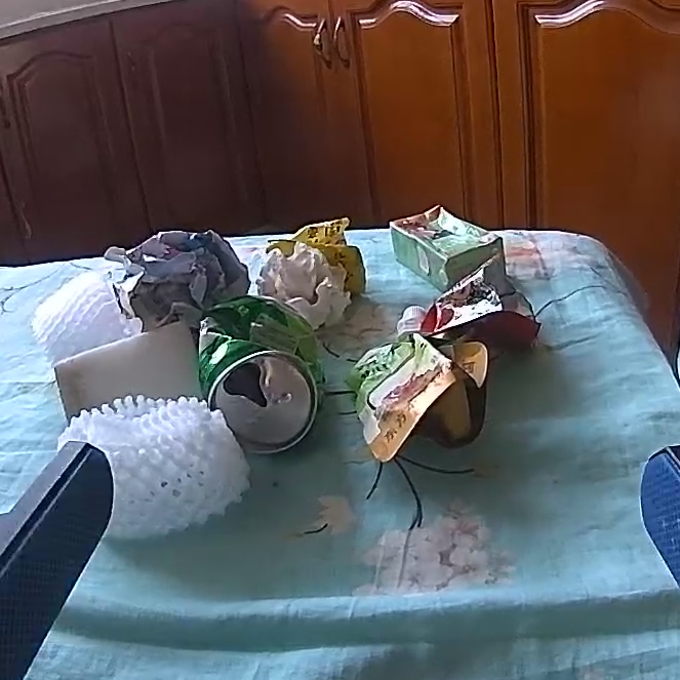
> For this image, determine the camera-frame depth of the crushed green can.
0.302 meters
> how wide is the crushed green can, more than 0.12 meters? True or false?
False
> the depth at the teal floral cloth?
0.183 meters
